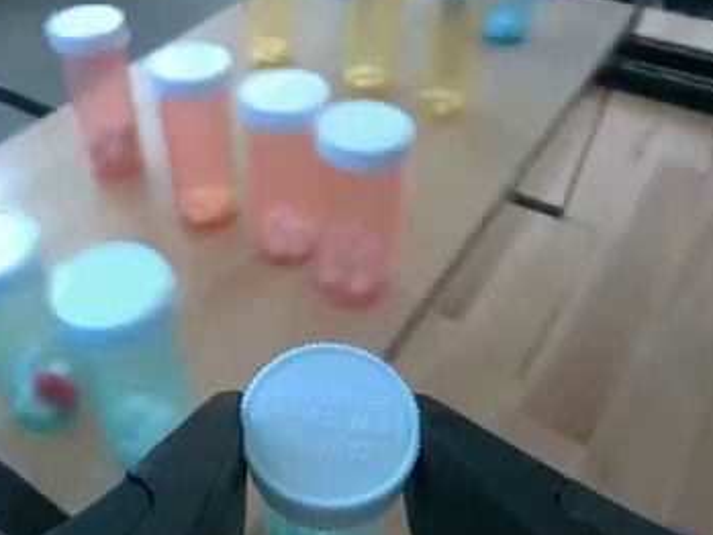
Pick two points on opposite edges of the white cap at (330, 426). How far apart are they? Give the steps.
True size ≈ 2.8 cm
Opposite edges: (330, 344), (330, 527)
Size in pixels = 527 - 344 = 183 px
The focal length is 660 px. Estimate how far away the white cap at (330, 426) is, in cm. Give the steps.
Distance = focal length * true size / size in pixels = 660 * 2.8 / 183 = 10.1 cm
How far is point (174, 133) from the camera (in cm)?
22.2
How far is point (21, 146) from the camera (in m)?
0.29
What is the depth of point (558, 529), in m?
0.06
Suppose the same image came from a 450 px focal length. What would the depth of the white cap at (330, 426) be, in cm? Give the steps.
Distance = focal length * true size / size in pixels = 450 * 2.8 / 183 = 6.9 cm
